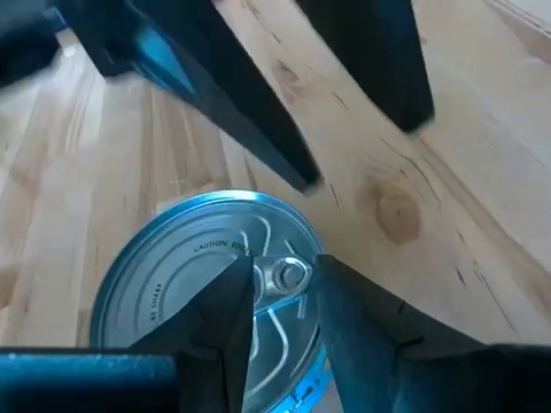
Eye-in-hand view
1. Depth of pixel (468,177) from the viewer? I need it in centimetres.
15.9 cm.
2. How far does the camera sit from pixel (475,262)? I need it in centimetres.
13.8 cm.
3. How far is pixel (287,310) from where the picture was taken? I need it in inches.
4.9 in.
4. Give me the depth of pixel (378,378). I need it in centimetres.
6.7 cm.
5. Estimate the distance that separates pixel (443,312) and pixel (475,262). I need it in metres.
0.023 m.
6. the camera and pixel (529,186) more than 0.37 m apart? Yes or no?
No.
